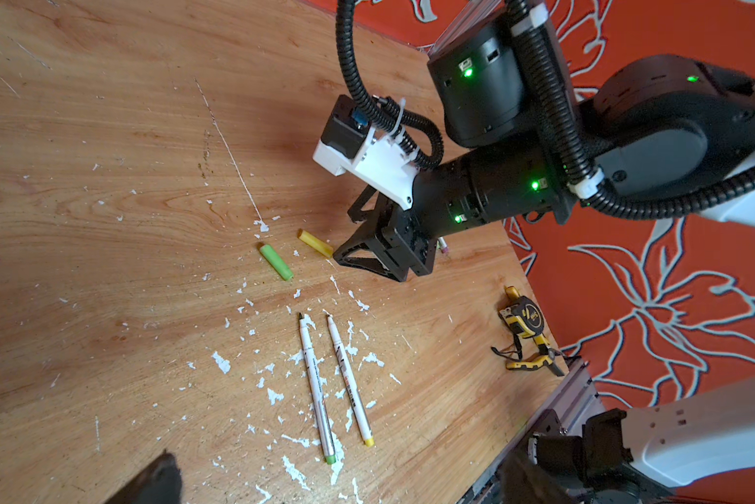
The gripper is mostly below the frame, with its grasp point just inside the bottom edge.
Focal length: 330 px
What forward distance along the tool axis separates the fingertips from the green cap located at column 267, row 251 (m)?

roughly 0.254 m

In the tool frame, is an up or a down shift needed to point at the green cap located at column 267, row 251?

down

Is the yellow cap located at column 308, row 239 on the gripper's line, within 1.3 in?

no

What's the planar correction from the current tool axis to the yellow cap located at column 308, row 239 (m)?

0.028 m left, then 0.040 m down

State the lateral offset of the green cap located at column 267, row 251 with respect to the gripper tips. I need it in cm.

6.8 cm left

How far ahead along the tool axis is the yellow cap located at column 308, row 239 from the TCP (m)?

roughly 0.296 m

